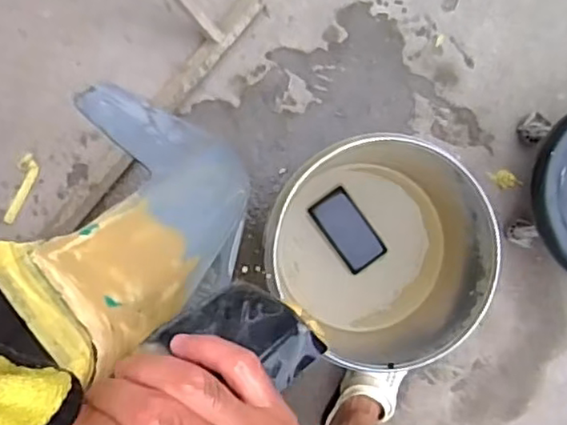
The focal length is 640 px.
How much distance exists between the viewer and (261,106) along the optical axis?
1.138 meters

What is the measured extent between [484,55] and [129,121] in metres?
0.809

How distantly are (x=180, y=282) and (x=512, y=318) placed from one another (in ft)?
2.973

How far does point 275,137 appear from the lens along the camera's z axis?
114.3 centimetres

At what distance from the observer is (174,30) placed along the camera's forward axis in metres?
1.131

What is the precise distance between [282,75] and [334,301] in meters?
0.413

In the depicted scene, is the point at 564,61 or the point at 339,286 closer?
the point at 339,286

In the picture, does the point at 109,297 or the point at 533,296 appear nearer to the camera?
the point at 109,297

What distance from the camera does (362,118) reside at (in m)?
1.140

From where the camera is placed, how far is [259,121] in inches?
44.78

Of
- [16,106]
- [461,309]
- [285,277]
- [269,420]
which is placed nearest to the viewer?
[269,420]

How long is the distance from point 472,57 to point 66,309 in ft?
3.320

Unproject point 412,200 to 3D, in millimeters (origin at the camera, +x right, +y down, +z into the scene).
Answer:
(210, -19, 1021)

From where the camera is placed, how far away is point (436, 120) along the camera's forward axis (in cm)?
115.2

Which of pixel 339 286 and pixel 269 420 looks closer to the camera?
pixel 269 420

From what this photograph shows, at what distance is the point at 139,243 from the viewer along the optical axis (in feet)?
1.299

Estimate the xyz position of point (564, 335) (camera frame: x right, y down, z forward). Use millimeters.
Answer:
(542, 237, 1171)

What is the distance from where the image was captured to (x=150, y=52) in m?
1.131

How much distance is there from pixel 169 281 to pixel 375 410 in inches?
30.00

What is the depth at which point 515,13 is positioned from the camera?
1.162 metres

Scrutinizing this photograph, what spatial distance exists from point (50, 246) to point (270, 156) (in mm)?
822

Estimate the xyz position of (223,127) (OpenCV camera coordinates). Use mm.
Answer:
(-102, -147, 1133)

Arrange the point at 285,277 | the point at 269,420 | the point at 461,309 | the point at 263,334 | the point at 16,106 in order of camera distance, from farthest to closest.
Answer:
the point at 16,106, the point at 285,277, the point at 461,309, the point at 263,334, the point at 269,420
